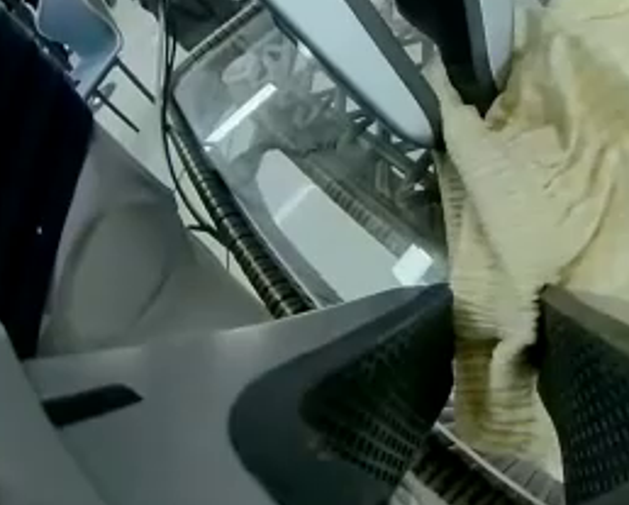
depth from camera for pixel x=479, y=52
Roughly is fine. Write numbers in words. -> Ten centimetres
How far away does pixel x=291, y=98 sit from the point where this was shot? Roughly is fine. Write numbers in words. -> Twenty-three centimetres
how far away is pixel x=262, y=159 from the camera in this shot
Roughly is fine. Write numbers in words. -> Twenty-two centimetres
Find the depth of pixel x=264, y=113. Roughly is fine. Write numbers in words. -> Twenty-four centimetres
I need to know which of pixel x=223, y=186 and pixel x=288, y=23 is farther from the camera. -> Pixel x=223, y=186
